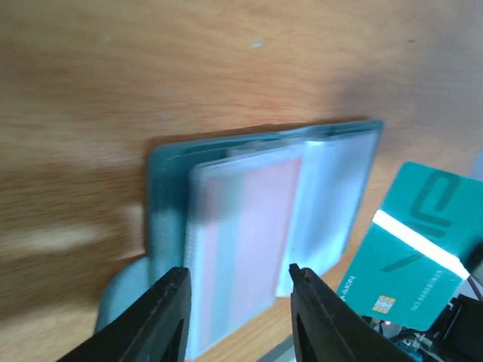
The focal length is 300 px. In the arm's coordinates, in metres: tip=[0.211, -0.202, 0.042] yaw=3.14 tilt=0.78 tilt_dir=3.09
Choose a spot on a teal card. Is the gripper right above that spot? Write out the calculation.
Teal card: at (406, 271)
Going straight down, the gripper lands at: (201, 251)
Gap right in the picture ≈ 0.086 m
Gap up in the picture ≈ -0.034 m
Picture right, in the arm's axes = (cos(yaw), sin(yaw)) = (cos(3.14), sin(3.14)) = (-1.000, 0.002)
Picture up, in the arm's axes = (-sin(yaw), cos(yaw)) = (-0.002, -1.000)
Move = gap right · picture right + gap up · picture up = 0.086 · (-1.000, 0.002) + (-0.034) · (-0.002, -1.000) = (-0.086, 0.034) m
Target = tip + move = (0.211, -0.202) + (-0.086, 0.034) = (0.125, -0.168) m
Length of the move = √((-0.086)² + 0.034²) = 0.092 m
Lined up (within 0.02 m)? 0.092 ≥ 0.02, so no
